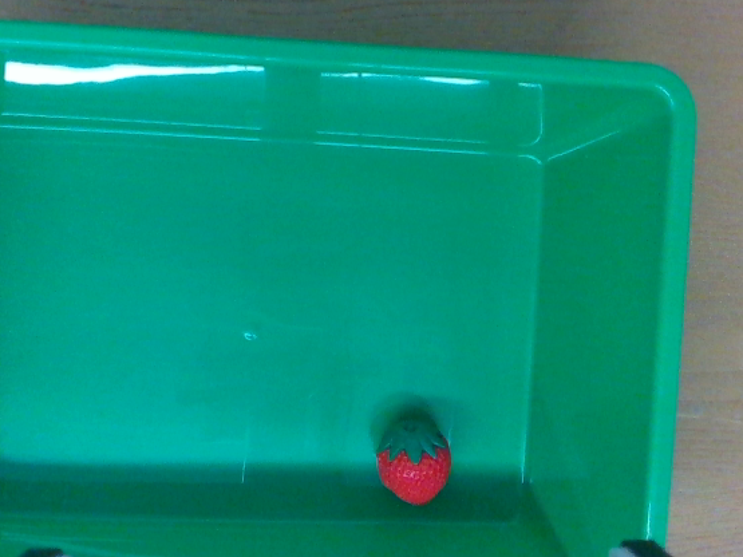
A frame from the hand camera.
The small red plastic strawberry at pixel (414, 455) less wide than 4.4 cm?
yes
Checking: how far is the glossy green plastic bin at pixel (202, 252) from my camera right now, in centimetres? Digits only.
28.2
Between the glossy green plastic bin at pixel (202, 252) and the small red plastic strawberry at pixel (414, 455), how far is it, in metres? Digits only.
0.100
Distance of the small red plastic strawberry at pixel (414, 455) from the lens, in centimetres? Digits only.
27.5
